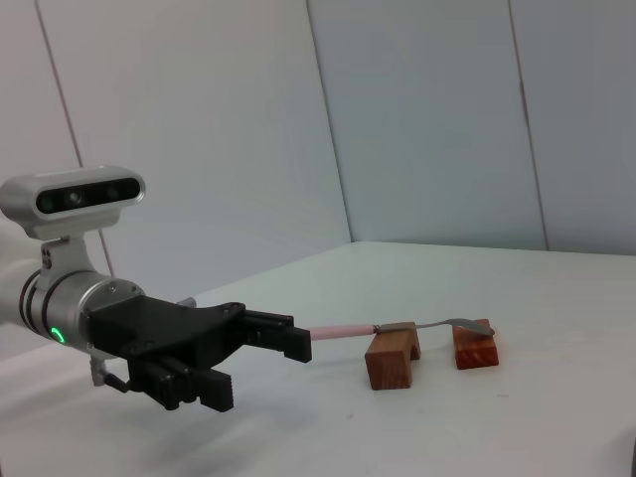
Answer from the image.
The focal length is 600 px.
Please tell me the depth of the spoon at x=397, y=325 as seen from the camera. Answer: 52.3 centimeters
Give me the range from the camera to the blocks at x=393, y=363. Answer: 46.1 centimeters
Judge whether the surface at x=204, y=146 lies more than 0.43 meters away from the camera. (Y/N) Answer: Y
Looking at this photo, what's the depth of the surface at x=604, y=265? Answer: 65.4 centimeters
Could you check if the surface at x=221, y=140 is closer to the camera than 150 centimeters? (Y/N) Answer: Y
